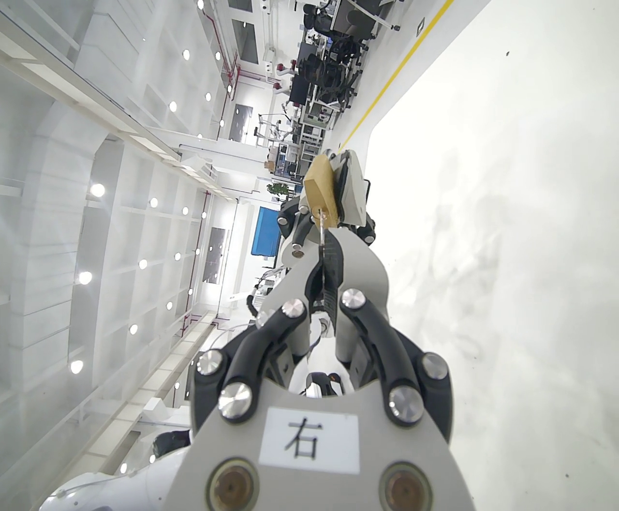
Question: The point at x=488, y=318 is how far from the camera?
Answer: 22.2 cm

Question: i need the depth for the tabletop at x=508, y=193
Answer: 21.8 cm

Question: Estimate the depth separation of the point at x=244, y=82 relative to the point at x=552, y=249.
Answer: 617.0 cm

